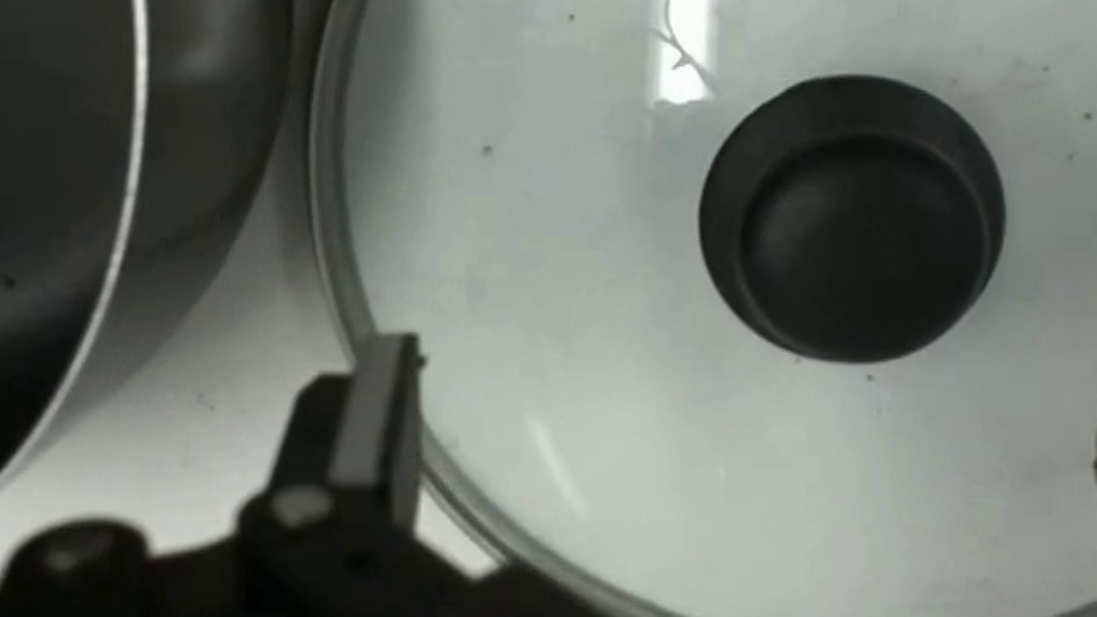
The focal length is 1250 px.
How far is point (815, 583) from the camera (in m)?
0.320
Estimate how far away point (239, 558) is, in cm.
11.4
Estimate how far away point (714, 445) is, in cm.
31.4
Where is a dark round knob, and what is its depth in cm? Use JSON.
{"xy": [855, 188], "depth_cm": 25.0}
